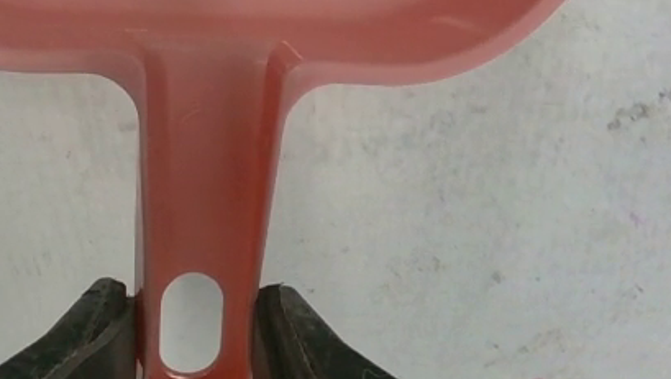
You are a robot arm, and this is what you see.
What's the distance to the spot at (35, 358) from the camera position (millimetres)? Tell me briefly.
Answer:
91 millimeters, roughly.
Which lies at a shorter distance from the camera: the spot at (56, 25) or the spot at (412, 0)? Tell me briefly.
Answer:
The spot at (56, 25), it seems.
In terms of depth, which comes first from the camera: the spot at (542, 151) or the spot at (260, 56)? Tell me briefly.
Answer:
Should be the spot at (260, 56).
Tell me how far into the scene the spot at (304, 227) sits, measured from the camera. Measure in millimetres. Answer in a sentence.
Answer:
The spot at (304, 227) sits about 203 millimeters away.
